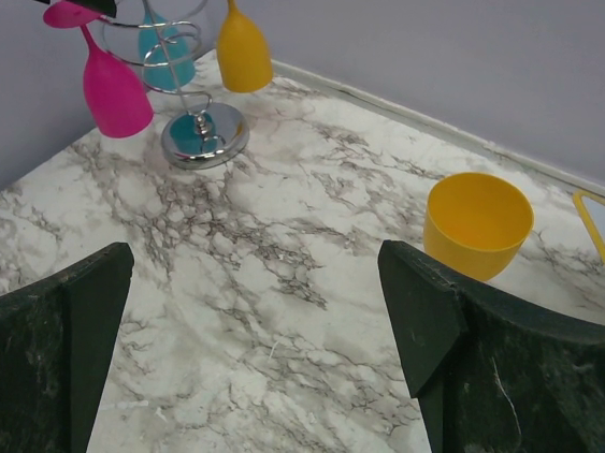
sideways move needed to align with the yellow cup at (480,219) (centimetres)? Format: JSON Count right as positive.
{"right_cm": 20.3}
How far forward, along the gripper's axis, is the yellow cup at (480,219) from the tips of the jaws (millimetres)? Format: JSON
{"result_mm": 151}
